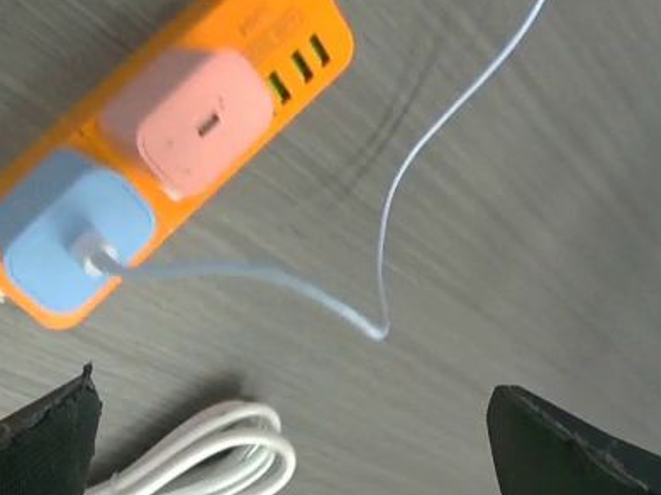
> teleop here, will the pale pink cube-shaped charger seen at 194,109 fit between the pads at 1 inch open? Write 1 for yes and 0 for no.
0
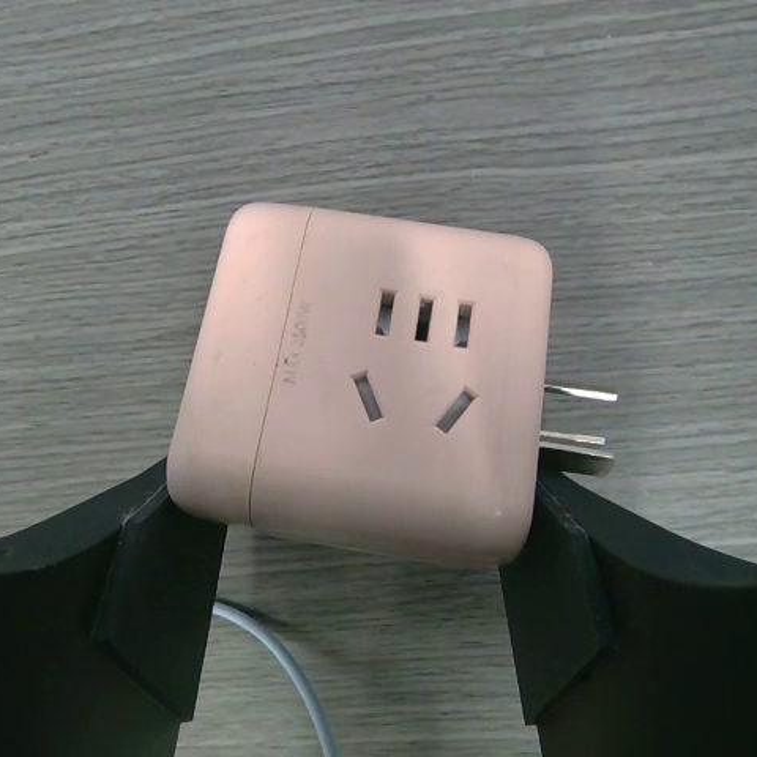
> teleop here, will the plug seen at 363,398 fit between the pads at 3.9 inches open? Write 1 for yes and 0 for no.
1
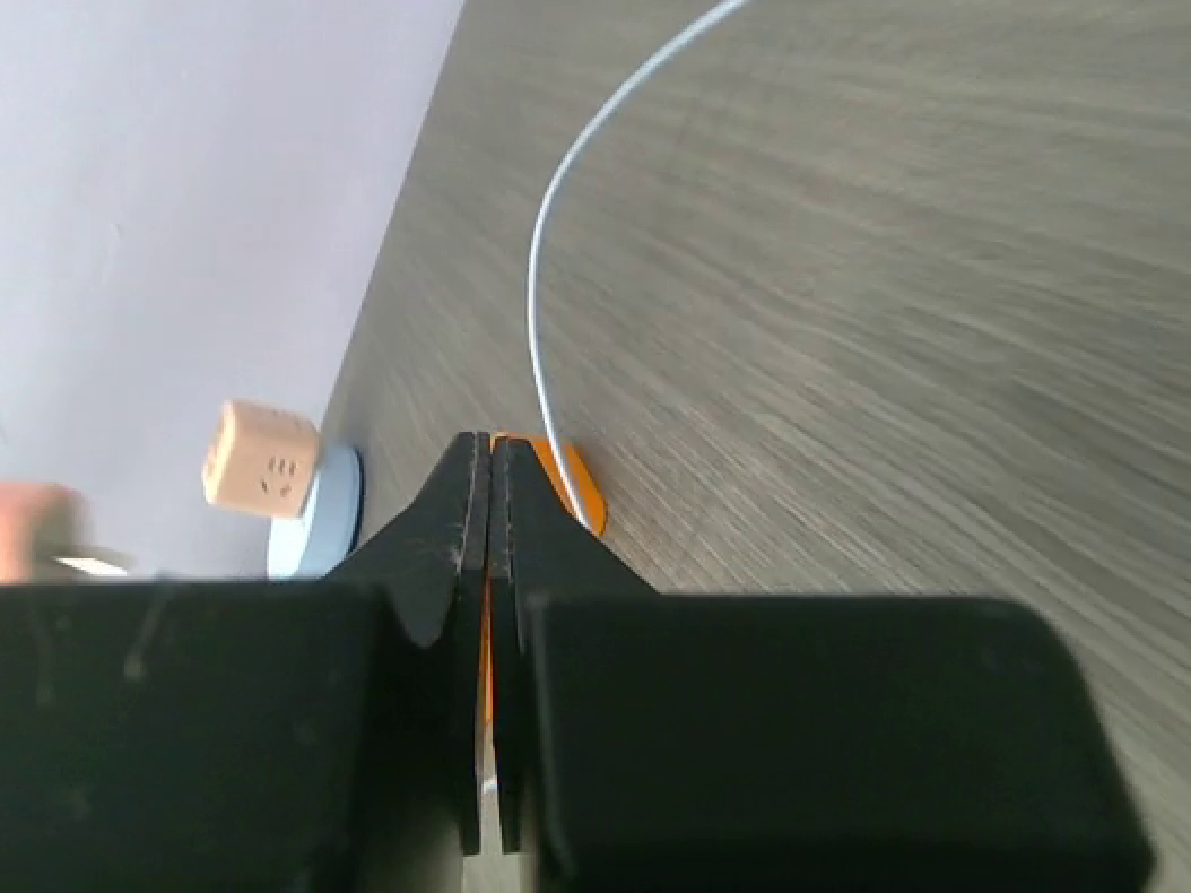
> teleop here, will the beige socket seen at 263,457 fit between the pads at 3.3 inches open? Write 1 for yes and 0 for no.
1
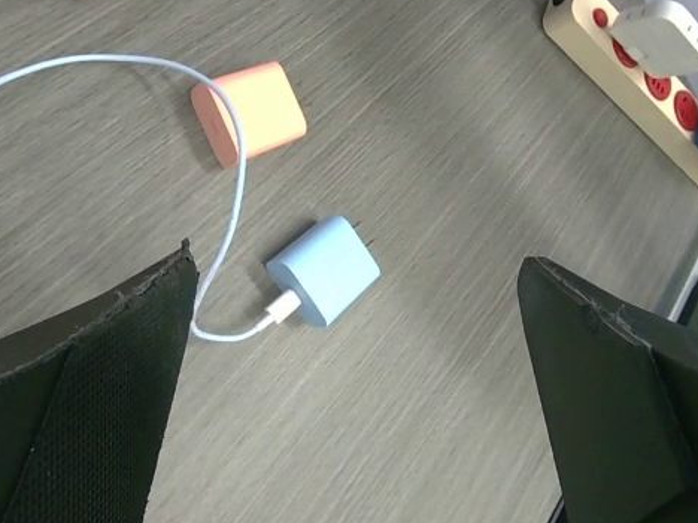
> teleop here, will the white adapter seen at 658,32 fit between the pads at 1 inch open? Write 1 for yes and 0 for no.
0
